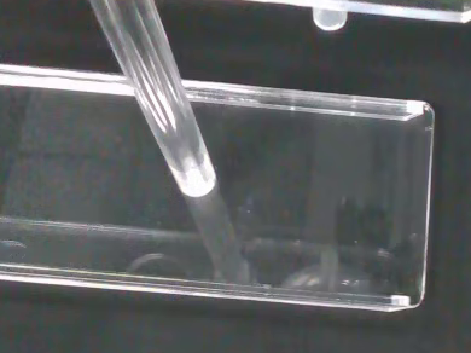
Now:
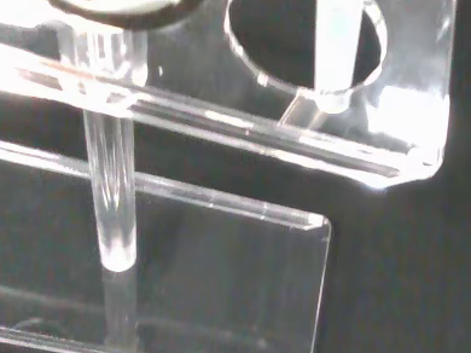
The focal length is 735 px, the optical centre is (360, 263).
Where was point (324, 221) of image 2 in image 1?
[425, 108]
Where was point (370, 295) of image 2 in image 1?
out of view
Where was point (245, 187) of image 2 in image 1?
[330, 82]
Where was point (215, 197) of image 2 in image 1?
[296, 98]
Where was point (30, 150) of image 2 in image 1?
[95, 74]
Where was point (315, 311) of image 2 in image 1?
[424, 215]
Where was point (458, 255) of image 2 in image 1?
out of view
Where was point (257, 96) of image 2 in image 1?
out of view
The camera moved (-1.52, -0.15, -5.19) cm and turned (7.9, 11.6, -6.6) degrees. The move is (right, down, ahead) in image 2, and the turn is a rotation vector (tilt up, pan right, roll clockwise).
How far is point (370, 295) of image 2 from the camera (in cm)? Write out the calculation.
Same point in image 1: out of view, so can't triangulate
Estimated depth ≈ 38.5 cm
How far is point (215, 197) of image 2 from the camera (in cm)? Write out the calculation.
Same point in image 1: (296, 98)
Lens distortion: small
Corrected for the turn = (296, 98) rotated by (-7.9, -11.6, 6.6) degrees = (159, 183)
Disparity in x = 159 − 215 = -56 px
Pixels from centre = 159 − 360 = -201 px
Depth = (focal length × move right − pixels from centre × move ahead) ÷ disparity = (735 × (-1.52) − (-201) × (-5.19)) ÷ (-56) = (-1117.2 − 1043.19) ÷ (-56) = -2160.39 ÷ (-56) = 38.6 cm
